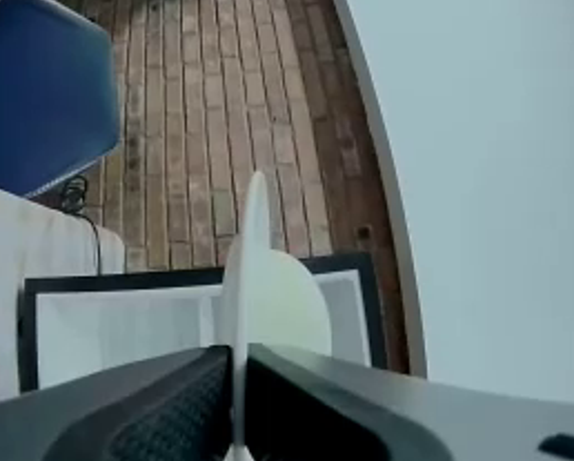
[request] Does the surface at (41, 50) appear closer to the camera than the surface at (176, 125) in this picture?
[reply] Yes.
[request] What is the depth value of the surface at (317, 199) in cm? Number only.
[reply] 86.8
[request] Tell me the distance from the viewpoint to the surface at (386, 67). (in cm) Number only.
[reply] 79.6
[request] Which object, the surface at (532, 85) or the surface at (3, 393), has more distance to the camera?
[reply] surface at (532, 85)
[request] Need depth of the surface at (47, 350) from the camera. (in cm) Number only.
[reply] 37.8
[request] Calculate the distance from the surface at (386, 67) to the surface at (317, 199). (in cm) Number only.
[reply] 38.5
